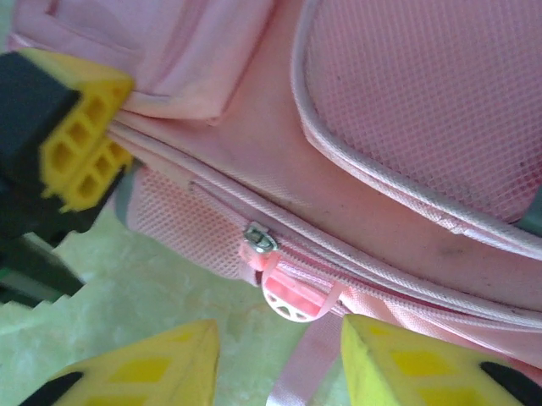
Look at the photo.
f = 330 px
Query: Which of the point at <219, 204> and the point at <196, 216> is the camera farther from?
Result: That would be the point at <196, 216>.
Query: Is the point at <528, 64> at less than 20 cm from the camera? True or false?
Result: true
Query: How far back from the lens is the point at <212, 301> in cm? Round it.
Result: Close to 24 cm.
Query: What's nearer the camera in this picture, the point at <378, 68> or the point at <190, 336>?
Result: The point at <190, 336>, I think.
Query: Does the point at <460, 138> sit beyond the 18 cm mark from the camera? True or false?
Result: false
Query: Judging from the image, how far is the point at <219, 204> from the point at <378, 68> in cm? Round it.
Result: It comes to 8 cm.
